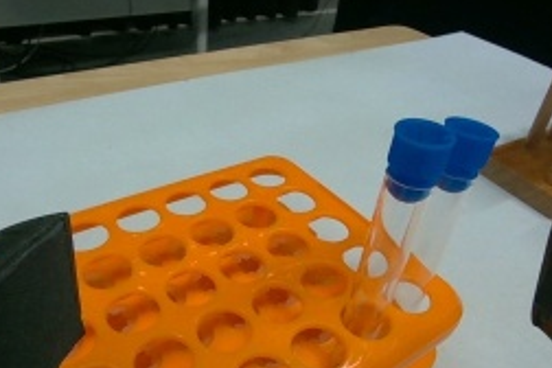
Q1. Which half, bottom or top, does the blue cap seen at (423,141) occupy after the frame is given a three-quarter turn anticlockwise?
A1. bottom

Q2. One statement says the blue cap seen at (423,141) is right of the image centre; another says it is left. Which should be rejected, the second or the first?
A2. the second

